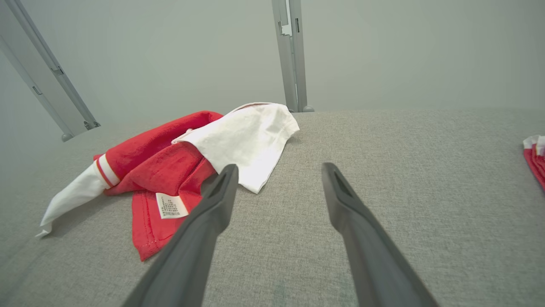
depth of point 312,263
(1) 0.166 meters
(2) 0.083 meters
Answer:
1
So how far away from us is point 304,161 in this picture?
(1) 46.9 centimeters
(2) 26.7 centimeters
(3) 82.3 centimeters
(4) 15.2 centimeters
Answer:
2
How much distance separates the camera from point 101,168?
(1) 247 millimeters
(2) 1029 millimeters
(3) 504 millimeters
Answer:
1
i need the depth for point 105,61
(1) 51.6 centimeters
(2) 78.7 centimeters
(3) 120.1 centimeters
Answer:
2
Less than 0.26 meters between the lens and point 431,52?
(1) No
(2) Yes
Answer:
1
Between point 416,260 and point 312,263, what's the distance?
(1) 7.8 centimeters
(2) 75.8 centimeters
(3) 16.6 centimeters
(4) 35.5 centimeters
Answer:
1
